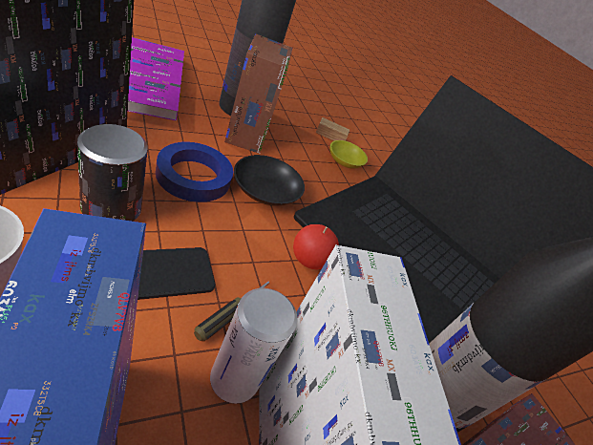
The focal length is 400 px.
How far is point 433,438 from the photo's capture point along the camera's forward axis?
0.713ft

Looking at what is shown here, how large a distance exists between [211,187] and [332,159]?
29.8 cm

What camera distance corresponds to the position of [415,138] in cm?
74.8

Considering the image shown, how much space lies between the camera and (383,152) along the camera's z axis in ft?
2.945

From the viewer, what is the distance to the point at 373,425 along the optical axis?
212 millimetres

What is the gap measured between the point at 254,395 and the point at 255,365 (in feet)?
0.303

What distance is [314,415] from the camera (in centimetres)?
27.8

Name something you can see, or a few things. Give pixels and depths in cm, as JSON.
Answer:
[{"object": "bowl", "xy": [348, 154], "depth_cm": 83.1}, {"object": "can", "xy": [252, 344], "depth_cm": 33.3}, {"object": "laptop", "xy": [464, 201], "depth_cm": 71.2}]

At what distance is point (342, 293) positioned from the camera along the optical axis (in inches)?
10.76

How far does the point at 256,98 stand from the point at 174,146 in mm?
155

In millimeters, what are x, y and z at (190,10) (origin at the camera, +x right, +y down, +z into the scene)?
(-291, -583, 1109)

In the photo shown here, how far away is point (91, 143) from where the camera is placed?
0.450m

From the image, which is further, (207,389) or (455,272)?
(455,272)

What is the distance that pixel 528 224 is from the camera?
663mm

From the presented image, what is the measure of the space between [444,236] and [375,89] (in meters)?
0.584

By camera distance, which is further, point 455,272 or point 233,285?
point 455,272

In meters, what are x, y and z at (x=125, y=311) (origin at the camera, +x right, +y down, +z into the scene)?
(-0.093, 0.049, 0.221)
